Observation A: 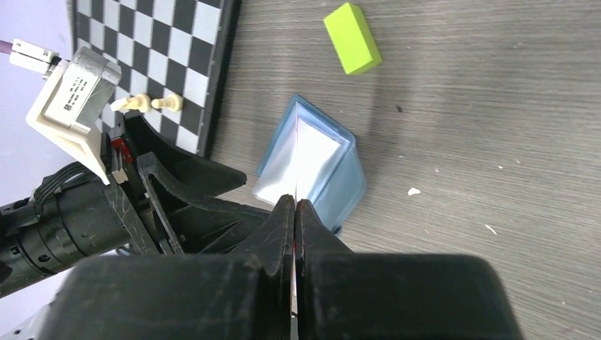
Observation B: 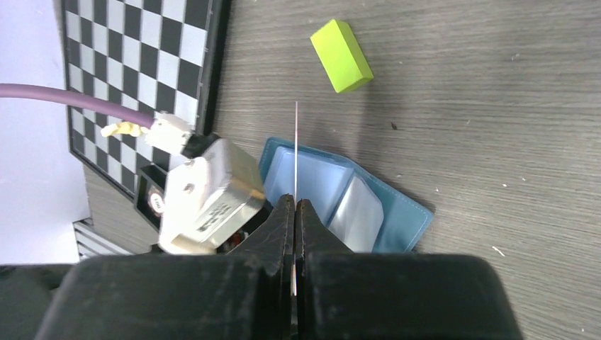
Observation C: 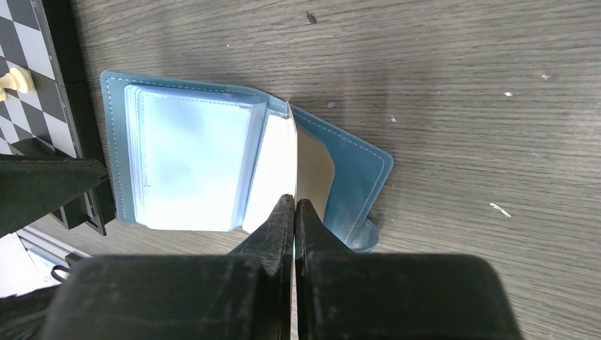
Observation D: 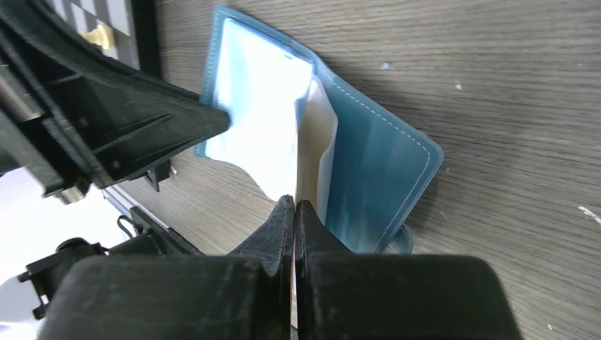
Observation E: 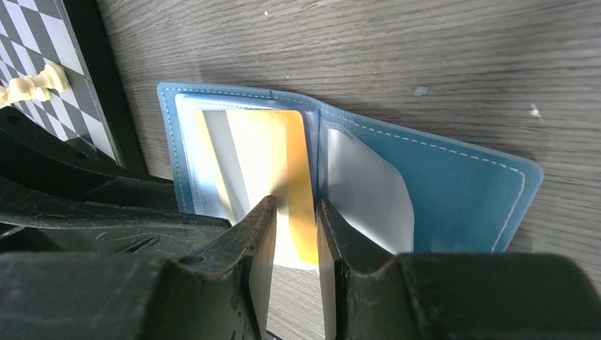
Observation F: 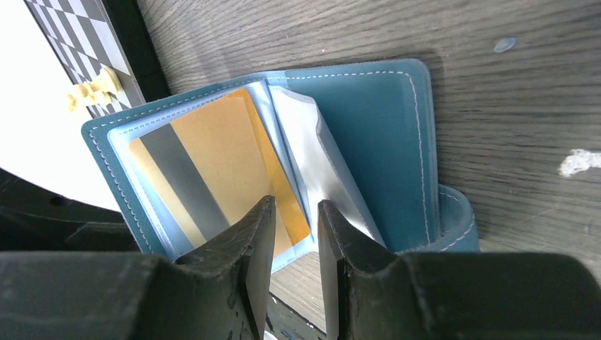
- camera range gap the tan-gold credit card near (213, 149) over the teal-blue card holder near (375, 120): 3.2 cm
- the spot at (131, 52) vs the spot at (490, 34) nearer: The spot at (490, 34)
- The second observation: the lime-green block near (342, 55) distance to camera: 23.0 cm
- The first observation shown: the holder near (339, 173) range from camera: 28.8 cm
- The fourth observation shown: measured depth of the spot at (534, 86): 9.9 cm
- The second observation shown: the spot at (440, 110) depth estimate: 22.6 cm
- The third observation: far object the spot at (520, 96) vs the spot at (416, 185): The spot at (416, 185)
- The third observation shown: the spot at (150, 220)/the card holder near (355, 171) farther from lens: The spot at (150, 220)
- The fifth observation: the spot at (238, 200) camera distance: 16.0 cm
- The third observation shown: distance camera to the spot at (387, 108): 14.1 cm
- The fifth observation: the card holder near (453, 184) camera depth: 10.3 cm
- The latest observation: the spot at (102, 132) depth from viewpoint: 11.6 cm
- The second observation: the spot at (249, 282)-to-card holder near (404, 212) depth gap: 21.4 cm
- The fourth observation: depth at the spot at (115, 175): 18.4 cm
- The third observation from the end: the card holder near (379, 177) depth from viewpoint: 14.5 cm
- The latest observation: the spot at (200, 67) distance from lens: 18.0 cm
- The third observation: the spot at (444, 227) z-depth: 15.1 cm
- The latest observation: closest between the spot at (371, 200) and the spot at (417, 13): The spot at (417, 13)
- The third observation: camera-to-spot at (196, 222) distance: 19.9 cm
